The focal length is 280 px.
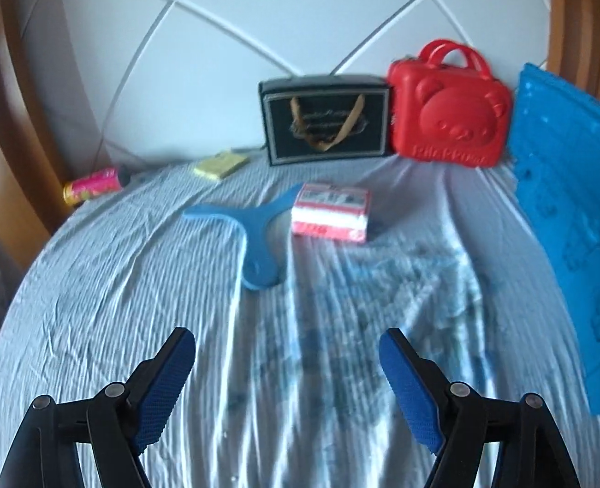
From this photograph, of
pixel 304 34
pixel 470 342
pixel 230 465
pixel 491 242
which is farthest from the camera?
pixel 304 34

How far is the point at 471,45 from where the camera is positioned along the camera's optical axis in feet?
1.70

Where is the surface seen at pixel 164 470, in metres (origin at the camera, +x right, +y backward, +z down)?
(-0.145, -0.209, 0.245)

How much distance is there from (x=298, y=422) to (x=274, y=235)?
28.5cm

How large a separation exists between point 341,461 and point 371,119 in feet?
1.95

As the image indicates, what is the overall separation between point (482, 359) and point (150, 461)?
1.345 ft

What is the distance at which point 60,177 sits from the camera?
0.56 m

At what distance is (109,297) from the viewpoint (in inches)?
15.06

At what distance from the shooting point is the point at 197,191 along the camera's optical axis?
0.57m

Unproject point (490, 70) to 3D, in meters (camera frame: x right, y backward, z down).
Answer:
(0.414, -0.427, -0.376)

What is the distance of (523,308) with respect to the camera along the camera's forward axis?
31.9 cm

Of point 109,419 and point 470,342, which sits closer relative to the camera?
point 109,419

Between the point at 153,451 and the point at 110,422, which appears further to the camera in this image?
the point at 153,451

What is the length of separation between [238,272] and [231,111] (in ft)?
1.43

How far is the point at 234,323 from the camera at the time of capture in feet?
1.12

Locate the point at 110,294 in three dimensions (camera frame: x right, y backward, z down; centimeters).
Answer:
(-31.0, -38.7, 8.0)

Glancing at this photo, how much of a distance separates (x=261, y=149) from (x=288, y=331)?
519 mm

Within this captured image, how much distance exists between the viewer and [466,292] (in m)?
0.35

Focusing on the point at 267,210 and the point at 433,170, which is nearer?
the point at 267,210

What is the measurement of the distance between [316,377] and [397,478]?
0.15 m

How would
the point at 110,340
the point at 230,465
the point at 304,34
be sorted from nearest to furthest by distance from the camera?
the point at 230,465 → the point at 110,340 → the point at 304,34

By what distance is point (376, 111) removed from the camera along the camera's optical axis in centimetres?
53.9

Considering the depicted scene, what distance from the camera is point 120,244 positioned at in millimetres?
471
